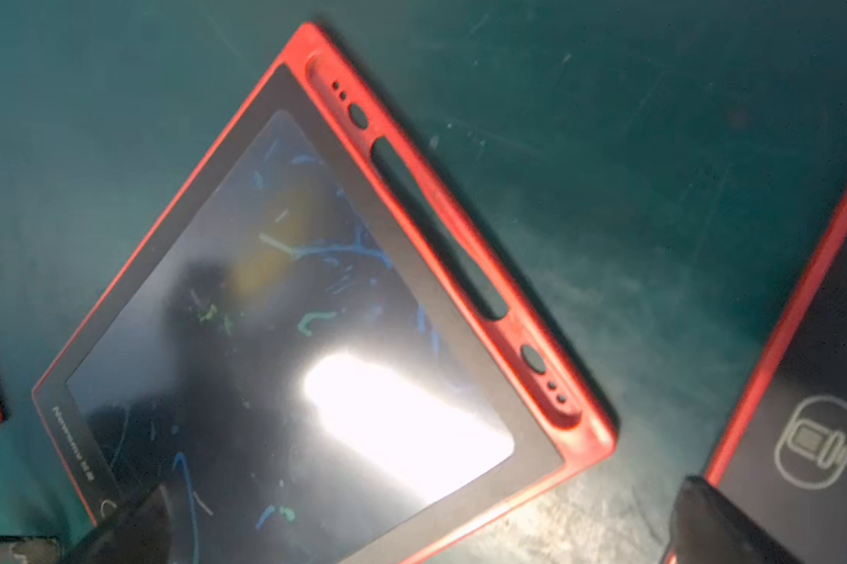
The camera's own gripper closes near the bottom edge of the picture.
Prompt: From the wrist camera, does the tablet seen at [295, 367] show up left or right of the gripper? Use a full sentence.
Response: Relative to the end effector, the tablet seen at [295, 367] falls on the left.

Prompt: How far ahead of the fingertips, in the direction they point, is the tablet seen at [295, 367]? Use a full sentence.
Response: To be level with the tablet seen at [295, 367], the gripper must still advance 7.8 cm.

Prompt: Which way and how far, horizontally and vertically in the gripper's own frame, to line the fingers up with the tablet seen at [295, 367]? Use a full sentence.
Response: To line the gripper up with the tablet seen at [295, 367] in its own frame, it should move 4.5 cm to the left and 3.1 cm down.

